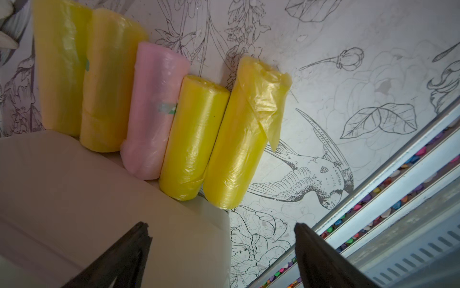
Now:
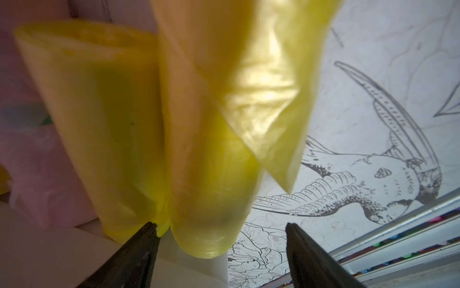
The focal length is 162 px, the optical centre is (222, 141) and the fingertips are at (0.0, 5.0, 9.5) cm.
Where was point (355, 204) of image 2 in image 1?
[312, 192]
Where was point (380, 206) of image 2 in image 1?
[326, 194]
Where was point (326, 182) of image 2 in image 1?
[295, 174]
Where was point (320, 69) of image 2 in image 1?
[284, 105]
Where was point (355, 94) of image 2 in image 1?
[305, 124]
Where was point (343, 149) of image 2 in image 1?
[302, 153]
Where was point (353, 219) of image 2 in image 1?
[313, 204]
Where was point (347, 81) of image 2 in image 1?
[301, 117]
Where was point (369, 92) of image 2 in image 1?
[311, 123]
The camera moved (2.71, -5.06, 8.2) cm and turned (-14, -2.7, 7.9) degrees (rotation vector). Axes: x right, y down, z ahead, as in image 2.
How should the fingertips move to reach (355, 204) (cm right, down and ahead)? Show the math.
Match in image 1: (312, 192)
Lens distortion: small
With the camera's turn undone = (312, 192) rotated by (14, 2.7, -7.9) degrees = (322, 139)
Parallax in y = 139 - 204 = -65 px
Pixels from centre = 139 - 141 = -2 px
Depth = (focal length × move down - pixels from centre × move ahead) / parallax = (162 × (-5.06) - (-2) × 8.2) / (-65) = (-819.72 - (-16.4)) / (-65) = -803.32 / (-65) = 12.4 cm
Right of the camera ≈ 10.2 cm
Down from the camera ≈ 4.5 cm
Offset = (right, down, depth) - fingertips = (10.2, 4.5, 12.4) - (0.0, 5.0, 9.5) = (10.2, -0.5, 2.9) cm
Between the fingers? no
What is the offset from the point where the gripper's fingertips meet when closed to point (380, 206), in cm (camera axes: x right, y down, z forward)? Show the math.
Match in image 1: (326, 194)
Lens distortion: small
With the camera's turn undone = (326, 194) rotated by (14, 2.7, -7.9) degrees = (336, 139)
Parallax in y = 139 - 206 = -67 px
Pixels from centre = 139 - 141 = -2 px
Depth = (focal length × move down - pixels from centre × move ahead) / parallax = (162 × (-5.06) - (-2) × 8.2) / (-67) = (-819.72 - (-16.4)) / (-67) = -803.32 / (-67) = 12.0 cm
Right of the camera ≈ 11.8 cm
Down from the camera ≈ 4.5 cm
Offset = (right, down, depth) - fingertips = (11.8, 4.5, 12.0) - (0.0, 5.0, 9.5) = (11.8, -0.5, 2.5) cm
Between the fingers? no
